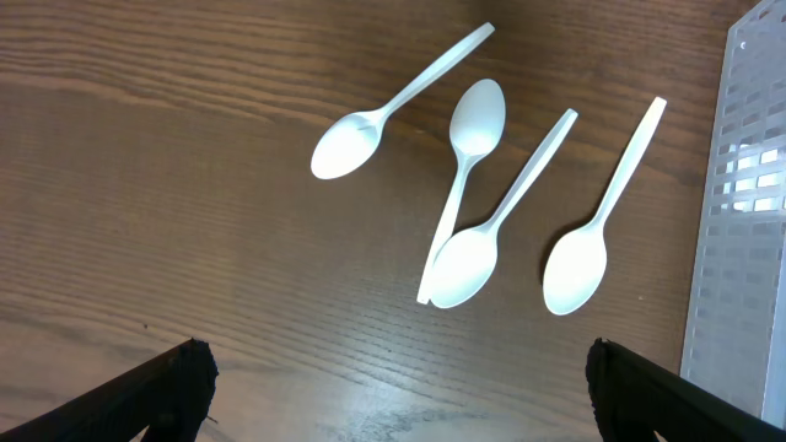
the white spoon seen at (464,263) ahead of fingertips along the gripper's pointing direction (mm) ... 166
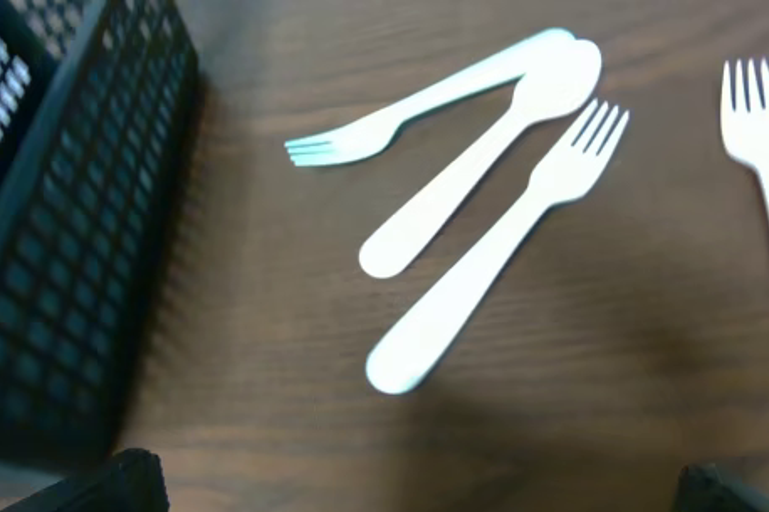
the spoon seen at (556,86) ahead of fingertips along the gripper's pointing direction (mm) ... 221
